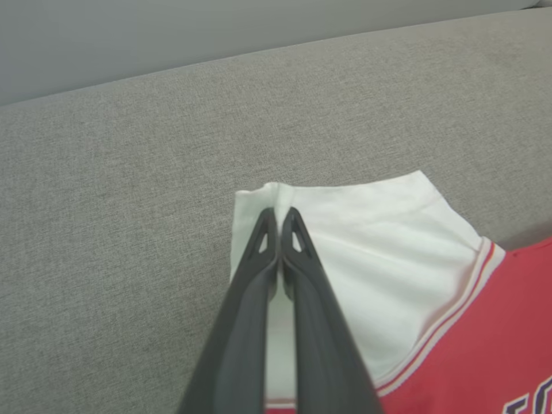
Compute the depth of point (433, 394) in camera coordinates. In millimeters, please. Reply in plain English.
=> Close to 166 mm.
Compute the depth of point (163, 351) in camera coordinates. In millimeters, please. Reply in plain English.
=> Close to 156 mm.
Compute the depth of point (73, 342) in camera coordinates. In millimeters, please. Reply in plain English.
=> Close to 152 mm.
Compute the depth of point (226, 240) in camera coordinates. In millimeters, please. Reply in plain English.
=> Close to 181 mm.
Compute the depth of point (514, 184) in camera coordinates. In millimeters, please. Reply in plain English.
=> Close to 226 mm.
Compute the depth of point (486, 30) in camera coordinates. In millimeters, please. Reply in plain English.
=> Close to 320 mm.
If you measured straight from point (212, 286) to point (514, 184) with a ruler, what would you get? In millimeters, please. Reply in plain English.
=> Around 249 mm.
Camera distance of point (212, 286)? In millimeters, please. Reply in plain English.
=> 170 mm or so.
